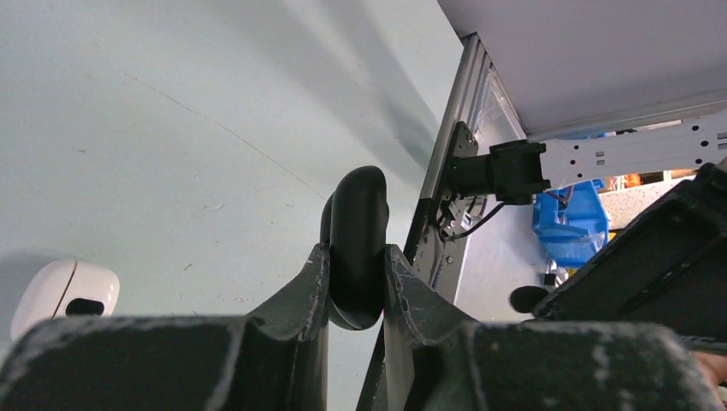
Question: Range to the spot at (x=541, y=380)? Answer in metres. Roughly is fine.
Answer: That's 0.03 m.

Question: Does the counter at (x=171, y=128) lie farther from the camera than the spot at (x=556, y=294)? (yes/no)
Answer: yes

Question: What depth does the camera see the spot at (x=301, y=35) at? Answer in metres. Roughly is fine.
Answer: Approximately 0.39 m.

Question: Camera-to-spot at (x=58, y=259) range? Answer in metres. Roughly is fine.
Answer: It's roughly 0.23 m from the lens.

Question: If I'm looking through this camera, how far away is the spot at (x=501, y=282)? Answer in metres. Roughly is fine.
Answer: Depth: 0.71 m.

